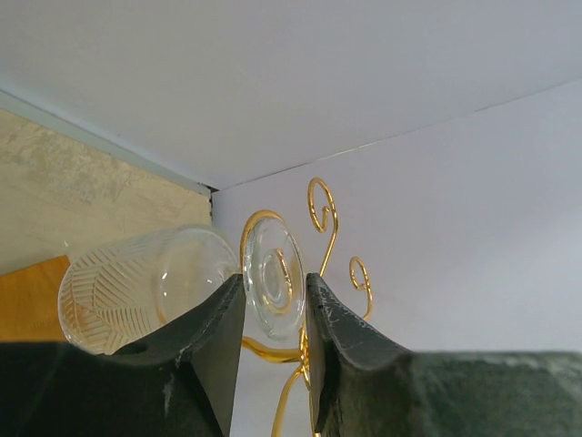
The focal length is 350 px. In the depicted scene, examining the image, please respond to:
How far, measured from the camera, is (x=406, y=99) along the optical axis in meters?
0.542

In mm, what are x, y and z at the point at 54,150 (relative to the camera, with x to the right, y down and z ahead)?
(-303, -89, 439)

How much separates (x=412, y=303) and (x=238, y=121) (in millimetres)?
398

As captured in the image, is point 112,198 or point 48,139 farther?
point 112,198

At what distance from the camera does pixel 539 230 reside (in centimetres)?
52.7

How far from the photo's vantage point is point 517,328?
0.511 m

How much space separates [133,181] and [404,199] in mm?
447

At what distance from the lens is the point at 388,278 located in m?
0.594

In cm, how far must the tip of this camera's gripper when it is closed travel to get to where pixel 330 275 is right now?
49.4

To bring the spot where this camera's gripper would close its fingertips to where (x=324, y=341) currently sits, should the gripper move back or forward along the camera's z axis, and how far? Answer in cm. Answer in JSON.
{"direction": "back", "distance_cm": 6.9}

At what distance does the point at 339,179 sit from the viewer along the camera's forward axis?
66.9 cm

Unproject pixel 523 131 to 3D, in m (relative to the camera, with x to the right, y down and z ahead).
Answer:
(0.368, -0.145, 0.565)

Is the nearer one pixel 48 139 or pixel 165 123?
pixel 48 139

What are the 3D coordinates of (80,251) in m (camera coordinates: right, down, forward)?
(-0.270, 0.038, 0.440)

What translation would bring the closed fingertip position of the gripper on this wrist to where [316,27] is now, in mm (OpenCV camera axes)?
(31, -239, 241)

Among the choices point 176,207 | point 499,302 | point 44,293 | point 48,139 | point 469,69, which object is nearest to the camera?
point 44,293

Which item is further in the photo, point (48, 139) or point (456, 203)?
point (456, 203)

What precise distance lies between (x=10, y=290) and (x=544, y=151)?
0.724m

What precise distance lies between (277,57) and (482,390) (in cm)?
44.8

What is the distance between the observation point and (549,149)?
54.5 centimetres

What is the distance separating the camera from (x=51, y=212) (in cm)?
41.8

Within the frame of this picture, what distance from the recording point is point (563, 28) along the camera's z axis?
1.438 ft

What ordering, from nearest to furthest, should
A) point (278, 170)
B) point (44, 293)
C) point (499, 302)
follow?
1. point (44, 293)
2. point (499, 302)
3. point (278, 170)

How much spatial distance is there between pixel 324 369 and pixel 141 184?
55.2 centimetres

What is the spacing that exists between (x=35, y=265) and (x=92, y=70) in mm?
227

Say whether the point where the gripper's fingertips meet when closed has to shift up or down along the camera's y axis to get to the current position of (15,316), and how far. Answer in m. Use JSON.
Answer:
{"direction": "down", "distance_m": 0.068}

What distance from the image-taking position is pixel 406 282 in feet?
1.909
